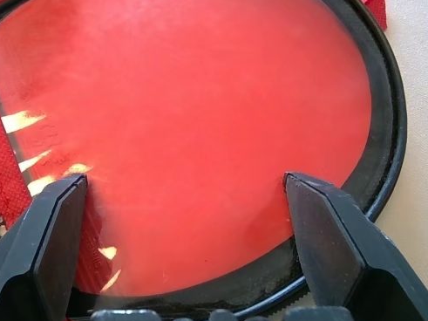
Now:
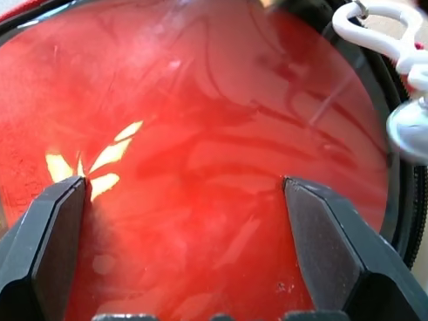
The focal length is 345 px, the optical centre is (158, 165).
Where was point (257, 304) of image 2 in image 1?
[257, 243]
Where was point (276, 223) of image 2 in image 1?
[271, 172]
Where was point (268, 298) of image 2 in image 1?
[267, 237]
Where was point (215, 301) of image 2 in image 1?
[218, 241]
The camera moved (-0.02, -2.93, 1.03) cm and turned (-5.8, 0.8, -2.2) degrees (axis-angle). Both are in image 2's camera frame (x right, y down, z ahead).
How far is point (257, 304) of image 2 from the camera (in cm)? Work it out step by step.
Same point in image 1: (257, 243)
Lens distortion: small
Without the rotation = (257, 243) rotated by (5.8, -0.8, 2.2) degrees = (248, 210)
Shift in y = 210 - 304 = -94 px
Pixels from centre = 210 - 165 = 45 px
Depth = (focal length * move down - pixels from centre * move ahead) / shift = (345 * (-2.93) - 45 * 1.03) / (-94) = (-1010.85 - 46.35) / (-94) = -1057.2 / (-94) = 11.2 cm
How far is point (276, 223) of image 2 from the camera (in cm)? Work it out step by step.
Same point in image 1: (271, 172)
Lens distortion: small
Without the rotation = (271, 172) rotated by (5.8, -0.8, 2.2) degrees = (266, 141)
Shift in y = 141 - 223 = -82 px
Pixels from centre = 141 - 165 = -24 px
Depth = (focal length * move down - pixels from centre * move ahead) / shift = (345 * (-2.93) - (-24) * 1.03) / (-82) = (-1010.85 - (-24.72)) / (-82) = -986.13 / (-82) = 12.0 cm
